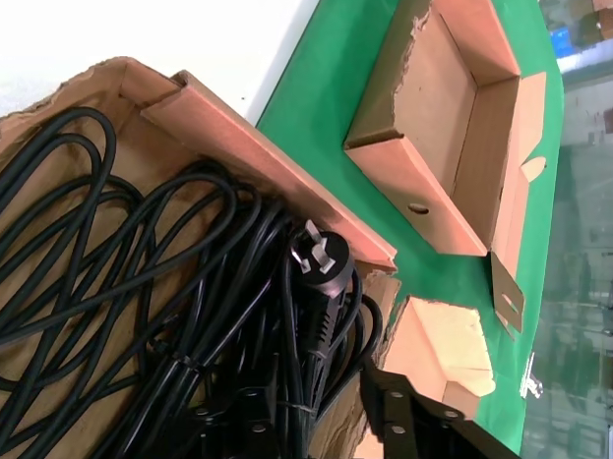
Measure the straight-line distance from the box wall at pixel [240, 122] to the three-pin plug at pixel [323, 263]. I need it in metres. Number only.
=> 0.087
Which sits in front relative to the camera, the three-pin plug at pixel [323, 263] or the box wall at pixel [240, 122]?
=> box wall
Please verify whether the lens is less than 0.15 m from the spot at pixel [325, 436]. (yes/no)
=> no
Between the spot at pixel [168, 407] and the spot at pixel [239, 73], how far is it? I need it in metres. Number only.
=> 0.199
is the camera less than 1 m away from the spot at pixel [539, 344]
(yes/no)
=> no
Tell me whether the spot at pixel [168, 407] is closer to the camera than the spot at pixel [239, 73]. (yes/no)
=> yes
